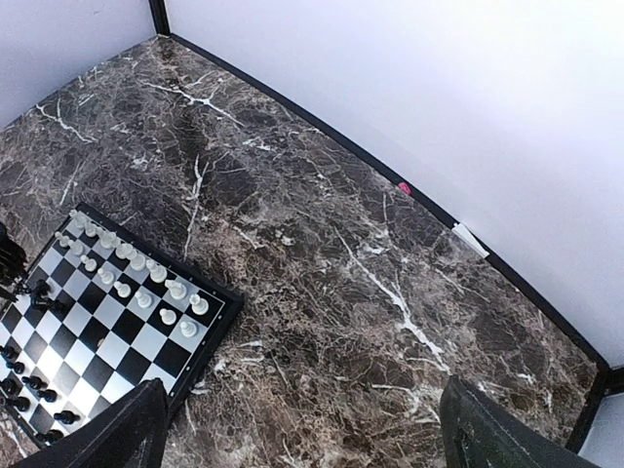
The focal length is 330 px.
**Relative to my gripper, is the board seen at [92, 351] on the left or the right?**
left

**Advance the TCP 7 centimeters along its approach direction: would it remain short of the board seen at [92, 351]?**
yes

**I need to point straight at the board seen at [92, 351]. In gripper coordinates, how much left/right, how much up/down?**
23.2 centimeters to the left and 15.8 centimeters down

